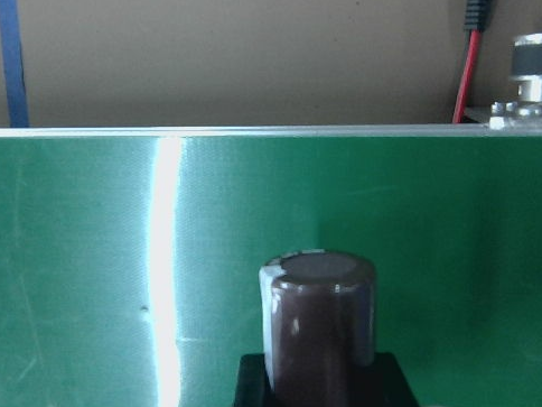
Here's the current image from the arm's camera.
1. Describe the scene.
A dark, shiny cylindrical object is at the bottom of the view, with black gripper parts on either side of it. Behind it is a green surface with a bright reflection on the left. Beyond the metal edge are a brownish-grey area, blue tape, a red cable and a metal fitting.
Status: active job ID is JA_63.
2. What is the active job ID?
The active job ID is JA_63.
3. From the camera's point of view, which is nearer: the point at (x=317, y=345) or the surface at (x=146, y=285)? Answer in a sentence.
It looks like the point at (x=317, y=345) is nearer.
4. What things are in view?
A dark cylindrical object, black gripper parts, a green surface with a metal edge, a red cable, a metal fitting and a strip of blue tape.
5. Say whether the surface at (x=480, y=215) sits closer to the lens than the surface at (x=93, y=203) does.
yes
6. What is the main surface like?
It is a smooth green surface with a bright strip of glare and a metal edge.
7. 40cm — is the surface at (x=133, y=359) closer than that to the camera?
yes
